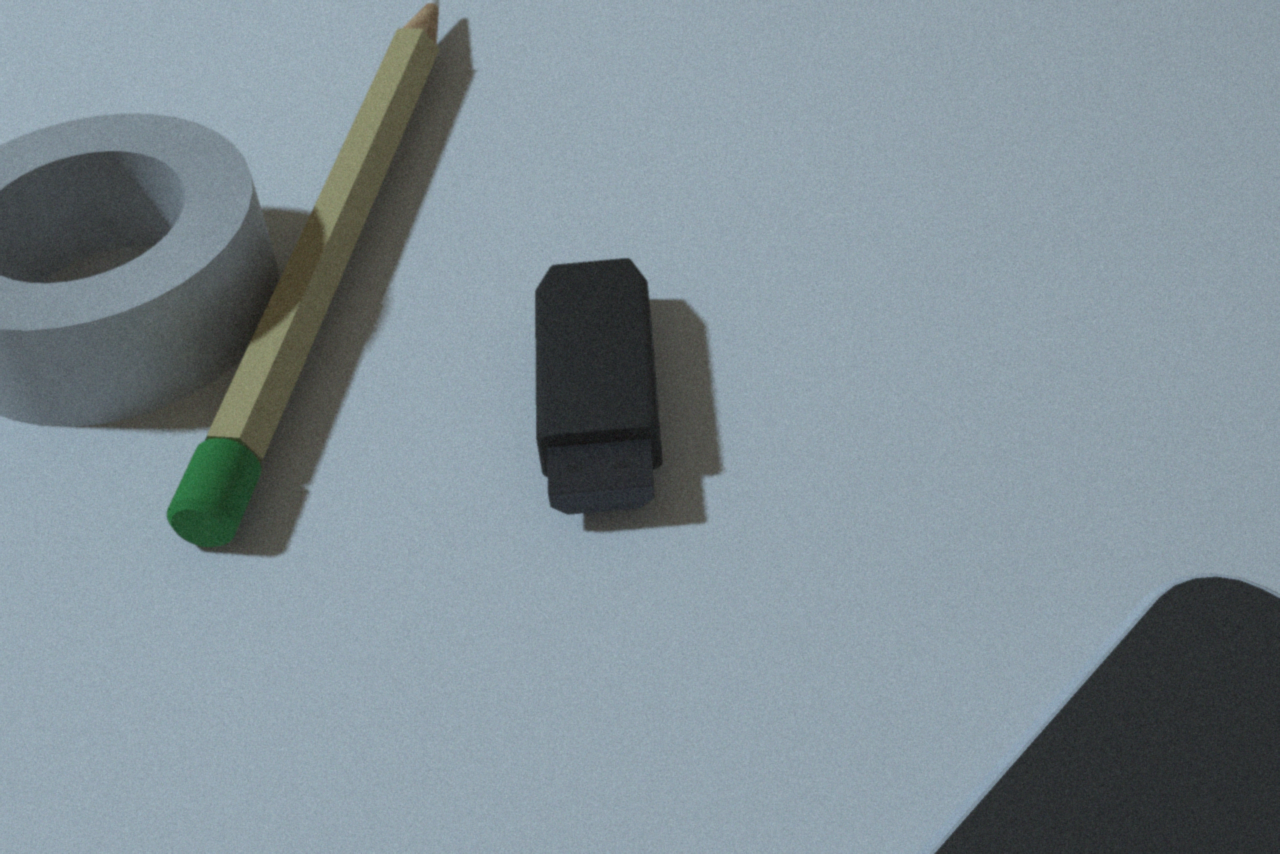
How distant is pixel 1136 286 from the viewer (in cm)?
26.3

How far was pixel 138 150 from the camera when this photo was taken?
276mm

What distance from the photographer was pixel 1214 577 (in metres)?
0.213

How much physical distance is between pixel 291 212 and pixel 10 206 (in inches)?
1.74

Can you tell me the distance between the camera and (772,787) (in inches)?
8.12

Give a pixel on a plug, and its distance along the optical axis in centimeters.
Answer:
[596,387], 24.4 centimeters

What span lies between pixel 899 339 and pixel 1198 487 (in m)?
0.049

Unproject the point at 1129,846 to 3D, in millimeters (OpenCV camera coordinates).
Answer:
(52, 45, 188)

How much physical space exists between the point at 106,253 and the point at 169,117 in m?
0.025

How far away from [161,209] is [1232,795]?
0.184 metres

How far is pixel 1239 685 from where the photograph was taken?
0.660 feet

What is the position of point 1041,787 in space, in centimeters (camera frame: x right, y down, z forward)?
(4.4, 4.0, 19.4)

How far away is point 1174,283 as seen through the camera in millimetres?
263

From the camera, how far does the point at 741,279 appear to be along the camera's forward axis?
272mm

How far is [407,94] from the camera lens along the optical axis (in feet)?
0.995

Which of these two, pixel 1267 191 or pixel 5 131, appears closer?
pixel 1267 191

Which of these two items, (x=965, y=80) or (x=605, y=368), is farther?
(x=965, y=80)

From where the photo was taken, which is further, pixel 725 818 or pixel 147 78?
pixel 147 78
